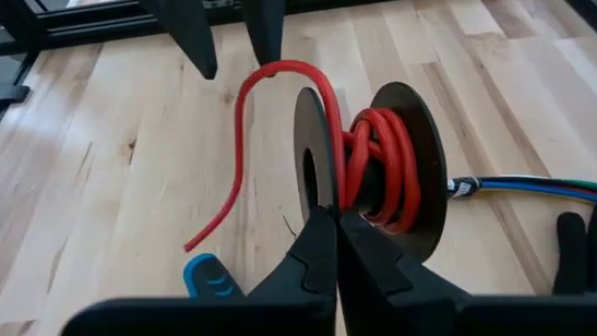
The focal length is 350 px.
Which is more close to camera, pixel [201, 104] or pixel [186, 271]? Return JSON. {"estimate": "pixel [186, 271]"}
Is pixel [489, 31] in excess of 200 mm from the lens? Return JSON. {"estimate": true}
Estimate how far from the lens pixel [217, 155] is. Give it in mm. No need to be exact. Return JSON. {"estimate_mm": 361}
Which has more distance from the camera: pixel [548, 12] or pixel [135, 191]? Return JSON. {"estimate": "pixel [548, 12]"}
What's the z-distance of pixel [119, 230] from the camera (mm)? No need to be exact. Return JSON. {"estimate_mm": 321}
